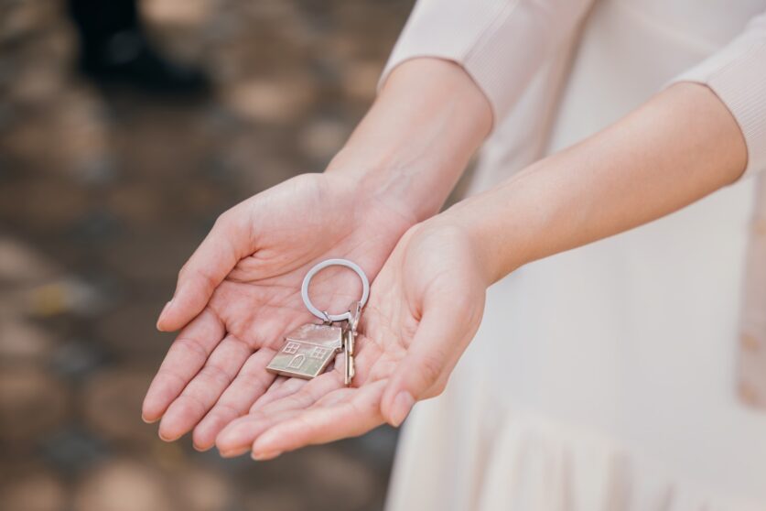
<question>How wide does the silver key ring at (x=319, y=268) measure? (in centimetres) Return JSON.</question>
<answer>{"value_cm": 3.2}</answer>
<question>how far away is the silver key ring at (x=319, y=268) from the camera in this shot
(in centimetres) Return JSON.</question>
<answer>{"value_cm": 73.1}</answer>
